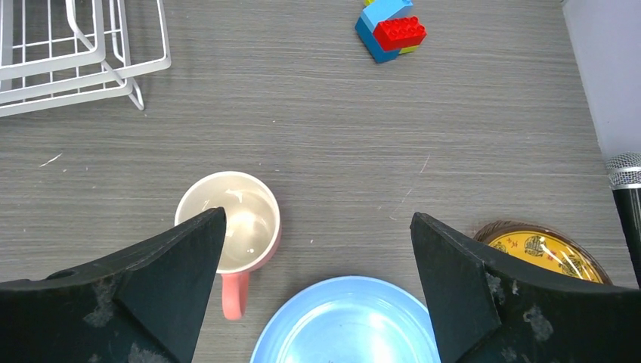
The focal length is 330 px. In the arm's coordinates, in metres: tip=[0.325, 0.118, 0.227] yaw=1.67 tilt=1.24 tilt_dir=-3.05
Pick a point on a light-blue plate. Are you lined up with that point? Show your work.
Light-blue plate: pixel (352, 321)
Going straight down, the gripper lands at: (311, 268)
Error right in the picture ~ 0.042 m
Error up in the picture ~ -0.051 m
Picture right, in the arm's axes = (cos(yaw), sin(yaw)) = (cos(1.67), sin(1.67)) = (-0.099, 0.995)
Picture up, in the arm's axes = (-sin(yaw), cos(yaw)) = (-0.995, -0.099)
Move = error right * picture right + error up * picture up = 0.042 * (-0.099, 0.995) + (-0.051) * (-0.995, -0.099) = (0.047, 0.047) m
Target = tip + move = (0.325, 0.118) + (0.047, 0.047) = (0.372, 0.165) m
Distance to move = sqrt(0.047**2 + 0.047**2) = 0.066 m
Lined up (within 0.02 m)? 0.066 >= 0.02, so no
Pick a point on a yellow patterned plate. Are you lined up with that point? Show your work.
Yellow patterned plate: pixel (526, 241)
Going straight down, the gripper lands at: (311, 268)
Error right in the picture ~ 0.239 m
Error up in the picture ~ 0.030 m
Picture right, in the arm's axes = (cos(yaw), sin(yaw)) = (cos(1.67), sin(1.67)) = (-0.099, 0.995)
Picture up, in the arm's axes = (-sin(yaw), cos(yaw)) = (-0.995, -0.099)
Move = error right * picture right + error up * picture up = 0.239 * (-0.099, 0.995) + 0.030 * (-0.995, -0.099) = (-0.054, 0.235) m
Target = tip + move = (0.325, 0.118) + (-0.054, 0.235) = (0.271, 0.353) m
Distance to move = sqrt((-0.054)**2 + 0.235**2) = 0.241 m
Lined up (within 0.02 m)? 0.241 >= 0.02, so no
